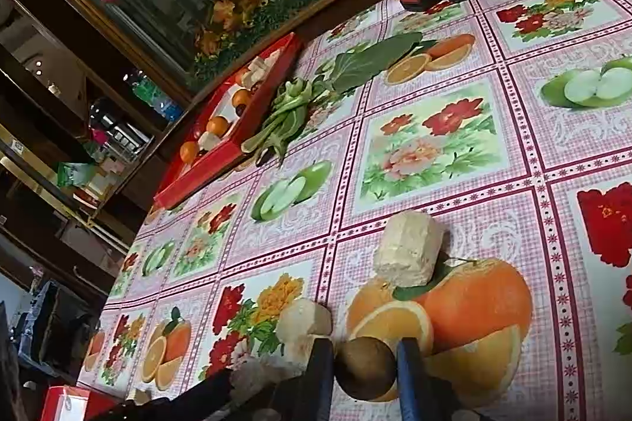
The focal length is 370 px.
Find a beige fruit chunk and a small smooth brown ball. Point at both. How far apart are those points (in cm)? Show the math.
Beige fruit chunk: pixel (404, 260), depth ≈ 14.8 cm
Small smooth brown ball: pixel (364, 364), depth ≈ 11.4 cm
Difference in the image plane ≈ 3.7 cm
Depth difference = 14.8 - 11.4 = 3.4 cm
Total distance = √(difference in the image plane² + depth difference²) = √(3.7² + 3.4²) = 5.0 cm
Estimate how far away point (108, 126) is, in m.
1.440
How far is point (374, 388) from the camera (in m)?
0.115
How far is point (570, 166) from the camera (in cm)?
14.6
